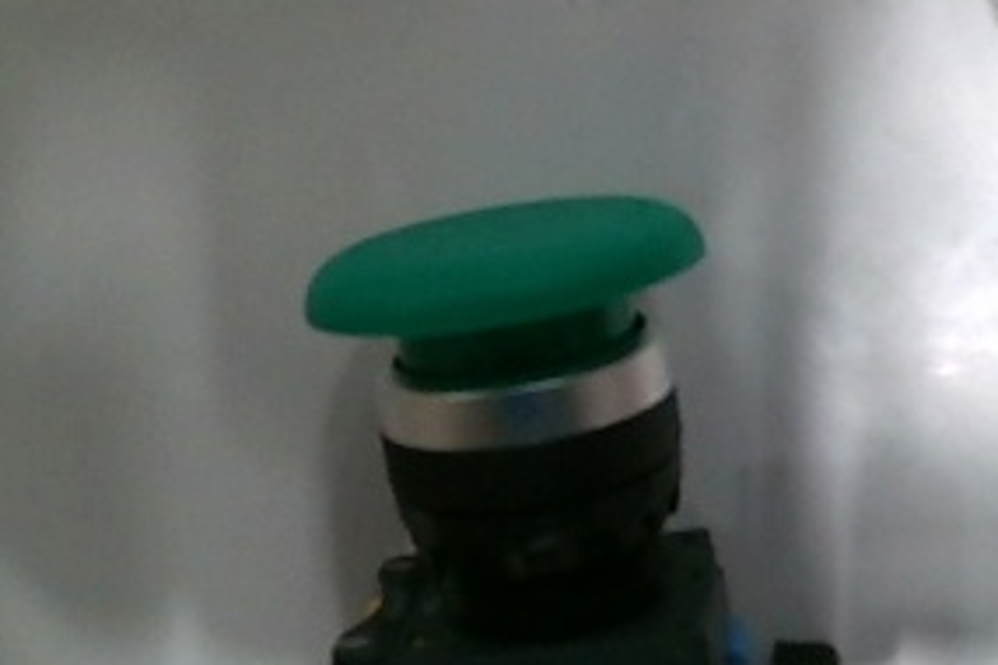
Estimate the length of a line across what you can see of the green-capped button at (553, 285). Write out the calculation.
True size: about 3.9 cm
Opposite edges: (310, 321), (691, 265)
Apparent size = sqrt((691 - 310)^2 + (321 - 265)^2) = 385 px
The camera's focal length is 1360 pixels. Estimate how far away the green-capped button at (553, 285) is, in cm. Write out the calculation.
Depth = focal length * true size / apparent size = 1360 * 3.9 / 385 = 13.8 cm
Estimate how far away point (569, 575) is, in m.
0.14
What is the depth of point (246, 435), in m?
0.17
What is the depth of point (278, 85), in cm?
16.1
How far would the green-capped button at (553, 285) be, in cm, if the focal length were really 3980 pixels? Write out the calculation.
Depth = focal length * true size / apparent size = 3980 * 3.9 / 385 = 40.3 cm
